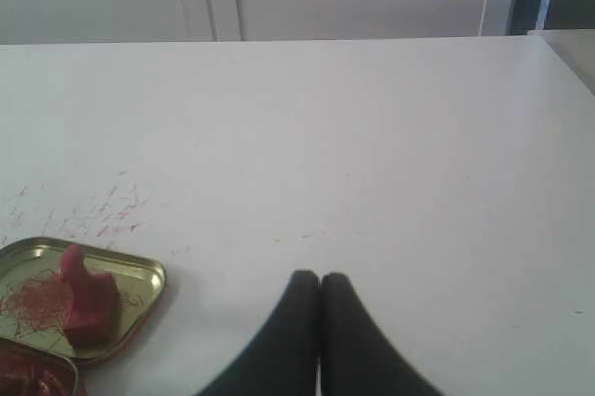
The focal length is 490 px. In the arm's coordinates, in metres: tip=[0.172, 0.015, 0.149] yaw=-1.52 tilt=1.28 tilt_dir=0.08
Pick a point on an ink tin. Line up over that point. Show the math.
Ink tin: pixel (69, 380)
Going straight down, the gripper lands: below the picture
Error right in the picture ≈ -0.148 m
Error up in the picture ≈ 0.076 m
Picture right, in the arm's axes = (cos(yaw), sin(yaw)) = (cos(-1.52), sin(-1.52)) = (0.051, -0.999)
Picture up, in the arm's axes = (-sin(yaw), cos(yaw)) = (0.999, 0.051)
Move = error right × picture right + error up × picture up = -0.148 × (0.051, -0.999) + 0.076 × (0.999, 0.051) = (0.068, 0.152) m
New position = tip + move = (0.172, 0.015) + (0.068, 0.152) = (0.240, 0.167) m
Length of the move = √(0.068² + 0.152²) = 0.167 m
Already lined up (within 0.02 m)? 0.167 ≥ 0.02, so no
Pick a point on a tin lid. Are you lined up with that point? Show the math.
Tin lid: pixel (133, 272)
Going straight down, the gripper lands: below the picture
Error right in the picture ≈ -0.142 m
Error up in the picture ≈ 0.161 m
Picture right, in the arm's axes = (cos(yaw), sin(yaw)) = (cos(-1.52), sin(-1.52)) = (0.051, -0.999)
Picture up, in the arm's axes = (-sin(yaw), cos(yaw)) = (0.999, 0.051)
Move = error right × picture right + error up × picture up = -0.142 × (0.051, -0.999) + 0.161 × (0.999, 0.051) = (0.154, 0.150) m
New position = tip + move = (0.172, 0.015) + (0.154, 0.150) = (0.326, 0.165) m
Length of the move = √(0.154² + 0.150²) = 0.215 m
Lined up (within 0.02 m)? 0.215 ≥ 0.02, so no
